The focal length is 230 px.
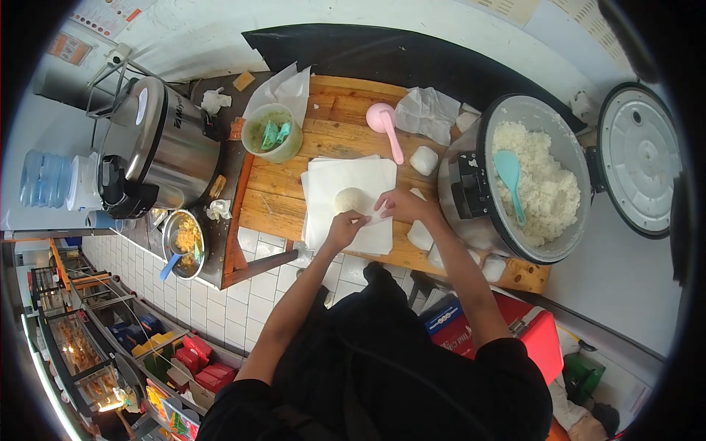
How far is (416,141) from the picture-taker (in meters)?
0.65

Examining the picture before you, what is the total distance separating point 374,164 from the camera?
67.4cm

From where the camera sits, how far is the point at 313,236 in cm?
69.4

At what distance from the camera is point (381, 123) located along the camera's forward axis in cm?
62.5

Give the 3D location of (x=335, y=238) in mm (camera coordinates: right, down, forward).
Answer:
(-21, 24, 515)

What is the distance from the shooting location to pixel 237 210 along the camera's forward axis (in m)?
0.67

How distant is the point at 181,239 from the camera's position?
65.3cm

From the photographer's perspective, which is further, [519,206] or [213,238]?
[213,238]

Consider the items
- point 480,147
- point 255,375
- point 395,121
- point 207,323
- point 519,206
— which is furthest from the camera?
point 207,323

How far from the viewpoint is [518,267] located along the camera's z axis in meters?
0.62

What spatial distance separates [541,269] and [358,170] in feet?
2.59

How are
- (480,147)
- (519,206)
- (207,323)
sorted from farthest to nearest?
(207,323) > (519,206) > (480,147)

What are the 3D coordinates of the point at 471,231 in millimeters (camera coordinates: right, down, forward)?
(383, 10, 608)

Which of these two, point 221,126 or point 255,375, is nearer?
point 255,375

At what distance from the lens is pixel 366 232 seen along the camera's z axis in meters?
0.76

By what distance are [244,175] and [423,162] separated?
22.10 inches

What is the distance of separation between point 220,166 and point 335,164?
38.4cm

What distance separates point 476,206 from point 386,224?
1.446 feet

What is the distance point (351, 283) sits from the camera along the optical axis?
1.45 metres

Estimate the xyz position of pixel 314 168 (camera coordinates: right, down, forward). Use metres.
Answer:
(-0.094, -0.187, 0.691)

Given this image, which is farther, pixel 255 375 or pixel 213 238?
pixel 213 238

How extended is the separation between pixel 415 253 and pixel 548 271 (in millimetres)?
599

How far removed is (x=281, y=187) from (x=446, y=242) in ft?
1.67
